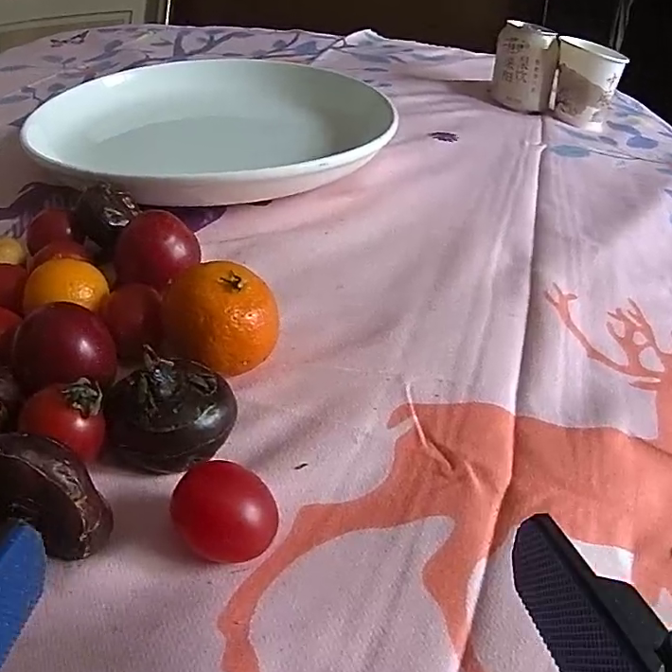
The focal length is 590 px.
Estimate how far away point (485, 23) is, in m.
1.095
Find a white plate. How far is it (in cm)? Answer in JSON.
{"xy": [202, 130], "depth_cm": 41.2}
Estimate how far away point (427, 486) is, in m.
0.185
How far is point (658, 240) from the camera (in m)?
0.319
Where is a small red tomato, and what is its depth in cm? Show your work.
Location: (222, 509)
Endpoints: (193, 468), (256, 555)
Apparent size = sqrt((256 - 193)**2 + (555 - 468)**2) = 107 px
Actual size ~ 3.0 cm
Distance from the camera = focal length * actual size / apparent size = 590 * 3.0 / 107 = 16.5 cm
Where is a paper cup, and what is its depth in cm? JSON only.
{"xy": [591, 69], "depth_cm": 45.5}
